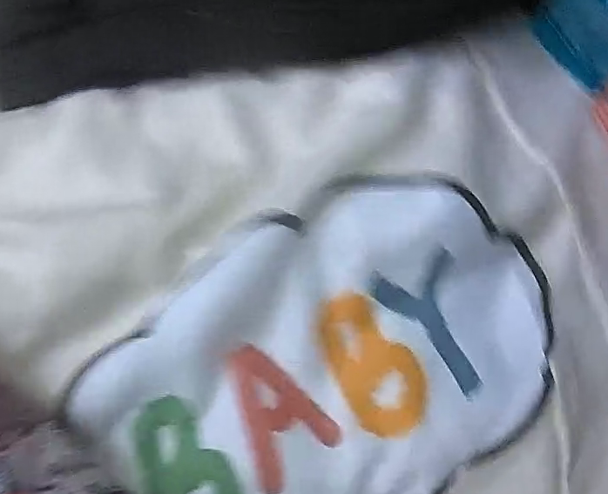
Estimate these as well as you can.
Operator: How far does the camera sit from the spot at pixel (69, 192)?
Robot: Approximately 22.6 centimeters.
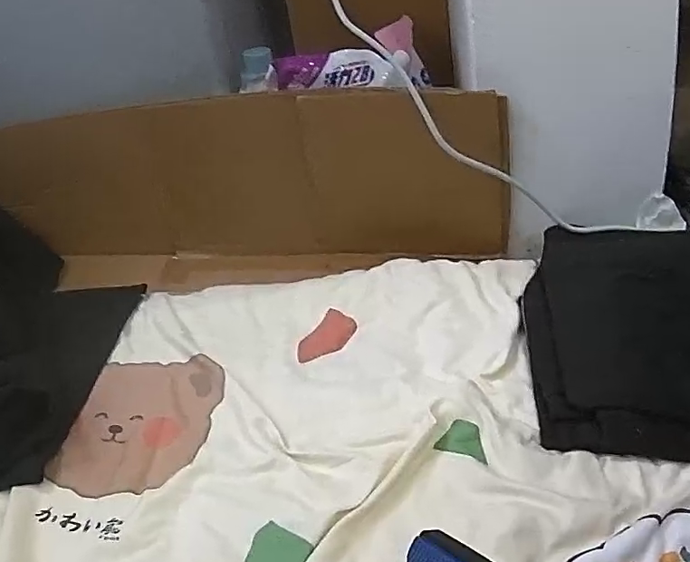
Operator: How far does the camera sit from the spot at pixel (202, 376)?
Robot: Approximately 69.7 centimeters.
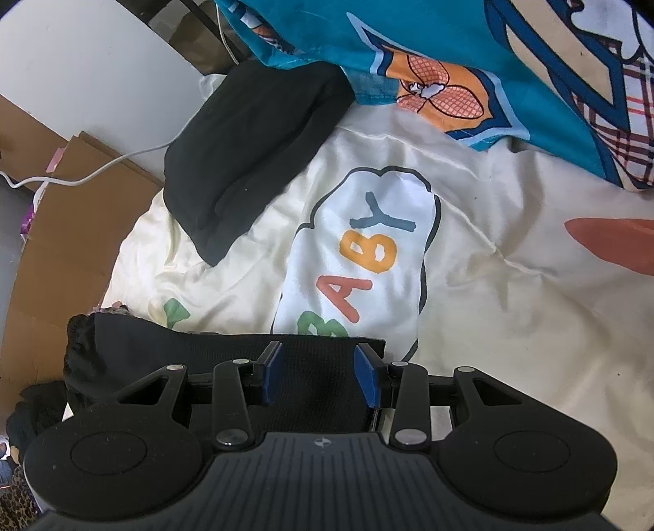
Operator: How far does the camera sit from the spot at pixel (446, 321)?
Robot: Approximately 16.7 centimeters.
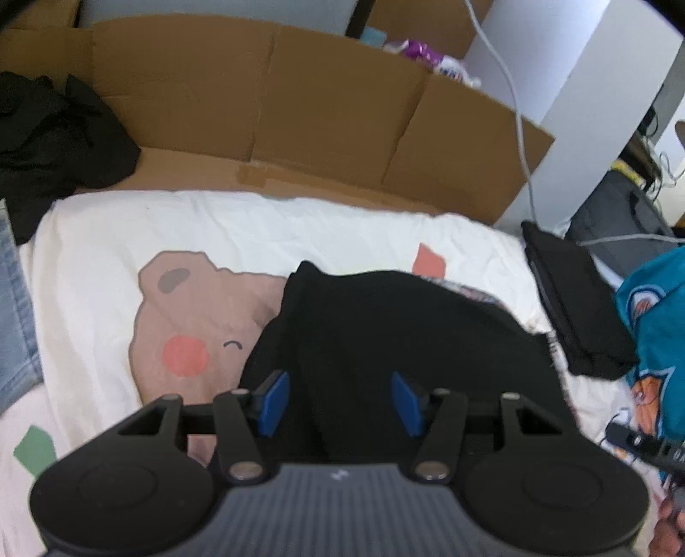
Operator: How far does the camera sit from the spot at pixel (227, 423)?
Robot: Approximately 7.9 centimeters.
